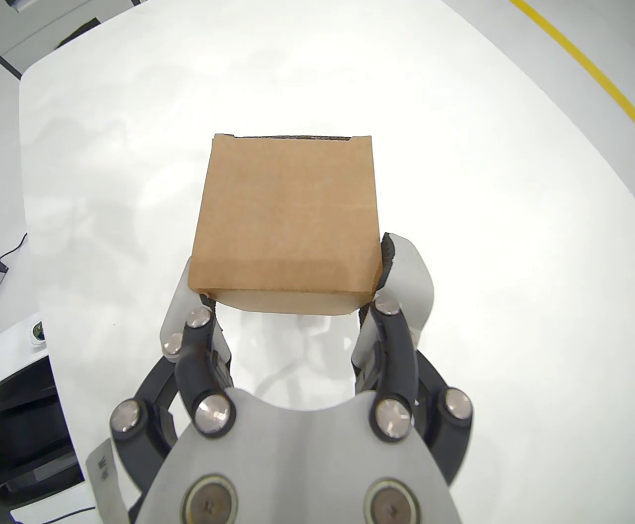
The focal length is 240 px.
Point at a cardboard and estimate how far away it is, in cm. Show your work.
Location: (287, 229)
Edges: (198, 223), (378, 226)
Span in pixels = √((378 − 198)² + (226 − 223)²) = 180 px
Real span ≈ 7.7 cm
Depth = focal length × real span / span in pixels = 240 × 7.7 / 180 = 10.3 cm
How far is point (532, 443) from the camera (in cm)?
17.2
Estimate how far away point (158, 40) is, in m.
0.315
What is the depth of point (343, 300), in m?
0.104
